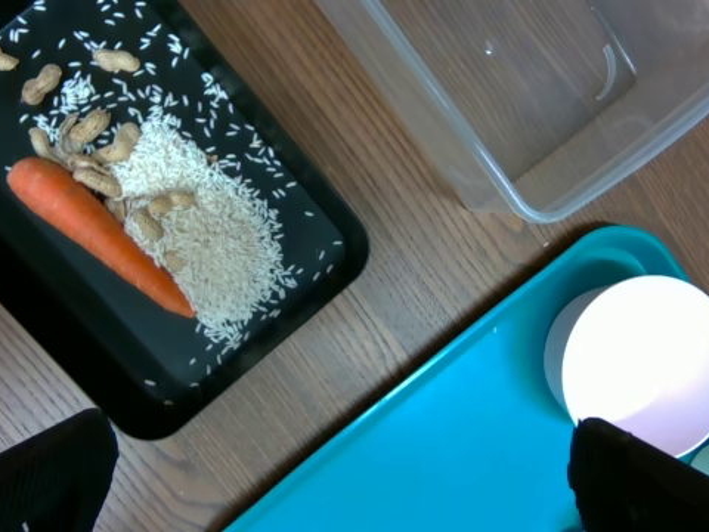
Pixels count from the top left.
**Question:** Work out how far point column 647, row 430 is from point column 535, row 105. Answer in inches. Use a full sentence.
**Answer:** Measured point to point, point column 647, row 430 and point column 535, row 105 are 9.2in apart.

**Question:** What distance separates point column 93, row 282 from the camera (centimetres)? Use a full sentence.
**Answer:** Measured from the camera, point column 93, row 282 is 30.3cm away.

